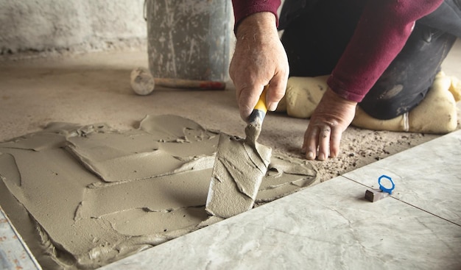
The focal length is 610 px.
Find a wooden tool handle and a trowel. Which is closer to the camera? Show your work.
Wooden tool handle: at (190, 84), depth ~ 165.2 cm
Trowel: at (238, 168), depth ~ 97.8 cm
Comparison: 97.8 < 165.2
Closer to the camera: trowel
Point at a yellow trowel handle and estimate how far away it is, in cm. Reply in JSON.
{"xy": [259, 108], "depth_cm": 98.6}
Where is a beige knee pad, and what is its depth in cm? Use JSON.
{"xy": [423, 113], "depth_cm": 132.3}
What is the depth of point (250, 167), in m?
0.985
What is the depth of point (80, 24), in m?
2.077
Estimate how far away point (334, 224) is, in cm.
91.9
